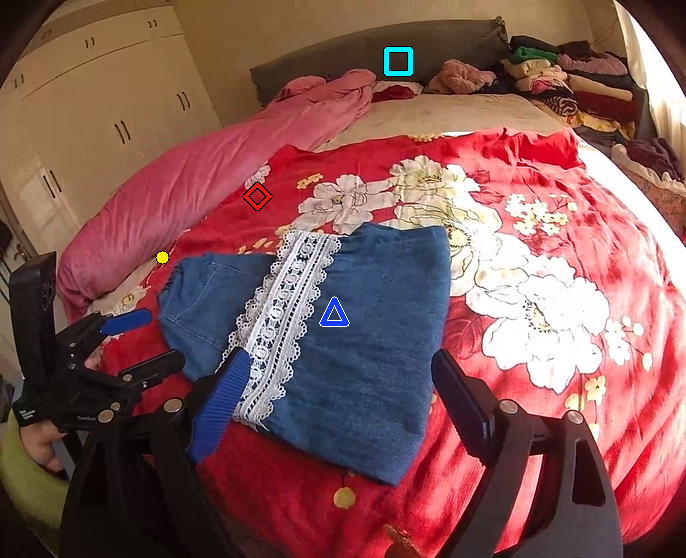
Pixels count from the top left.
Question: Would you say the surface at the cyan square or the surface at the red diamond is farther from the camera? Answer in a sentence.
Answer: In this photo, of the surface at the cyan square and the surface at the red diamond, the more distant one is the surface at the cyan square.

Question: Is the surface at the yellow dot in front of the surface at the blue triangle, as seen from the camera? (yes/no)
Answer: No.

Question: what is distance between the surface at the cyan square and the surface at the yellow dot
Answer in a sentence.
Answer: Taking depth into account, the surface at the cyan square and the surface at the yellow dot are 189.6cm apart.

